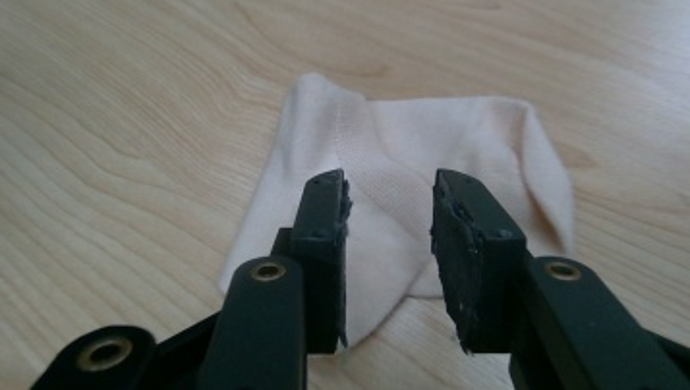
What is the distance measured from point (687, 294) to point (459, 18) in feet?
0.47

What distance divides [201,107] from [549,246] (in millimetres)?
155

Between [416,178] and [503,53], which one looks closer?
[416,178]

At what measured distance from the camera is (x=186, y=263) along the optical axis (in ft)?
0.52

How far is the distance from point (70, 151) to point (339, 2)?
14.7cm

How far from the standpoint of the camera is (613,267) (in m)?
0.14

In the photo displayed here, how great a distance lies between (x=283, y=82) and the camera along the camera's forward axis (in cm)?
19.4

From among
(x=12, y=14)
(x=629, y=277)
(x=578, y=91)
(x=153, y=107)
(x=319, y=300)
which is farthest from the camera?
(x=12, y=14)

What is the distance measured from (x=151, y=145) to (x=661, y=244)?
7.90 inches

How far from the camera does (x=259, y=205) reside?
15.2 centimetres

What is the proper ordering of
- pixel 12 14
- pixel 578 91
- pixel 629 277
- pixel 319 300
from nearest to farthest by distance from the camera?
pixel 319 300 → pixel 629 277 → pixel 578 91 → pixel 12 14

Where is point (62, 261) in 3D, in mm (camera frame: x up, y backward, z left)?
(-26, -166, 109)

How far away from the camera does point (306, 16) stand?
213mm

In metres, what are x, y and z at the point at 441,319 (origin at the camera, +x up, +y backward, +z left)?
(-0.040, -0.135, -0.031)

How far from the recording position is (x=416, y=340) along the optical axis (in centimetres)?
13.3

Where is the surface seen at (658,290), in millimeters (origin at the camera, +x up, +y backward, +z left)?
(-30, -129, -99)

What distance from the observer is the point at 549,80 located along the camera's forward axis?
0.17 m

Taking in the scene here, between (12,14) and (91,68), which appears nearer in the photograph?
(91,68)

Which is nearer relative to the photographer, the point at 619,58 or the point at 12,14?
the point at 619,58

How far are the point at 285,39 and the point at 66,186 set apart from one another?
11.9 centimetres

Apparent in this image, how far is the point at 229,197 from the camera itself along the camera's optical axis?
0.17 metres

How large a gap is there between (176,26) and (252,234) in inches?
5.62

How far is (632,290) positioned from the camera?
5.14 inches
